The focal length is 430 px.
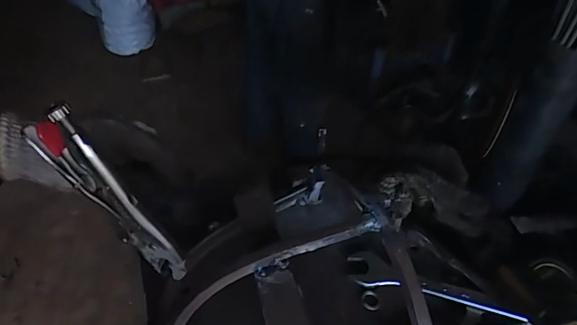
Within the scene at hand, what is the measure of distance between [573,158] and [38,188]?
1577mm

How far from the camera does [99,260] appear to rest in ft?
4.655

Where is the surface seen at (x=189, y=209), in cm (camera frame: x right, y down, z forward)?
(-10.9, 5.2, 47.5)

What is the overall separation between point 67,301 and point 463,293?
4.237 feet

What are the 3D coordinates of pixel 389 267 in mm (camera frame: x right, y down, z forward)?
(98, 102, 417)

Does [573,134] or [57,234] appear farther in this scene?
[57,234]

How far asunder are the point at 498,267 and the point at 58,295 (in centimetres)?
134.7

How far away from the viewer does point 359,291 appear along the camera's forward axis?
40.3cm

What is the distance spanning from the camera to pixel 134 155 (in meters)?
0.420

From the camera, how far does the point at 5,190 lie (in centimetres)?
149.9

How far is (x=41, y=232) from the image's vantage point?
1466 mm

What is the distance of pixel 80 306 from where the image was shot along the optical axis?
1.313 metres

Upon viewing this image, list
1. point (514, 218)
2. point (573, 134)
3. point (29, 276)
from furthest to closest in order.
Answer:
point (29, 276) > point (514, 218) > point (573, 134)

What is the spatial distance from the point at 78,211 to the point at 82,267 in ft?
0.679

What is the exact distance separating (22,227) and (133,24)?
4.000 feet

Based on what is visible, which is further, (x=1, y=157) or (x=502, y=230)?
(x=502, y=230)

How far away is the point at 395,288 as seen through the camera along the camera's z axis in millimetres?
405

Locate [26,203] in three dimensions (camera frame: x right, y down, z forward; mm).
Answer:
(-911, 142, 1493)

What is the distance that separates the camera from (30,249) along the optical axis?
1.424m

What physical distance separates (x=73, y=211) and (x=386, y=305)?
55.00 inches

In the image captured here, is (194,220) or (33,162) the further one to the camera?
(194,220)

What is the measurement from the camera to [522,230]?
46.8 centimetres

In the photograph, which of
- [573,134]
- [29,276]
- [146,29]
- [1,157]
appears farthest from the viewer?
[146,29]
